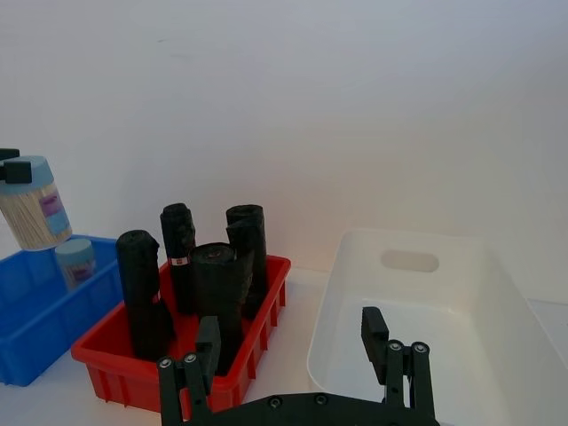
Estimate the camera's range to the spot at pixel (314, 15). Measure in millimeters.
I'd say 470 mm.
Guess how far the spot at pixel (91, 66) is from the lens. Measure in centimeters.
About 59.5 cm.
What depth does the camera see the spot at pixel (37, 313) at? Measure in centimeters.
It's about 51.0 cm away.
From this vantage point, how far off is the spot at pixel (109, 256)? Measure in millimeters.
575 mm or so.
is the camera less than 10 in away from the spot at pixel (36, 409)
No.
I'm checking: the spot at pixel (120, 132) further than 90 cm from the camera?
No.
